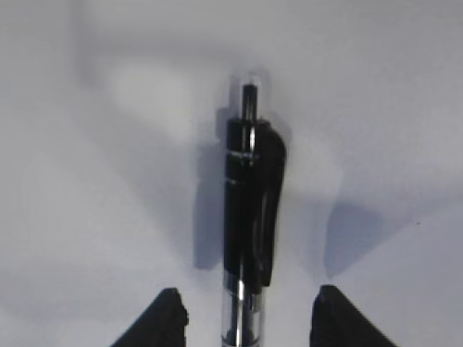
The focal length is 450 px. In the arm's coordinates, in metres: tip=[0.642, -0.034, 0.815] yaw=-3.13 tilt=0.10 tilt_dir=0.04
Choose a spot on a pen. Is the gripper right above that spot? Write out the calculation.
Pen: pixel (249, 213)
Going straight down, the gripper lands at: (246, 283)
Gap right in the picture ≈ 0.000 m
Gap up in the picture ≈ 0.021 m
Picture right, in the arm's axes = (cos(yaw), sin(yaw)) = (cos(-3.13), sin(-3.13)) = (-1.000, -0.012)
Picture up, in the arm's axes = (-sin(yaw), cos(yaw)) = (0.012, -1.000)
Move = gap right × picture right + gap up × picture up = 0.000 × (-1.000, -0.012) + 0.021 × (0.012, -1.000) = (0.000, -0.021) m
Goal = tip + move = (0.642, -0.034) + (0.000, -0.021) = (0.642, -0.055) m
Distance to move = √(0.000² + (-0.021)²) = 0.021 m
Lined up (within 0.02 m)? 0.021 ≥ 0.02, so no
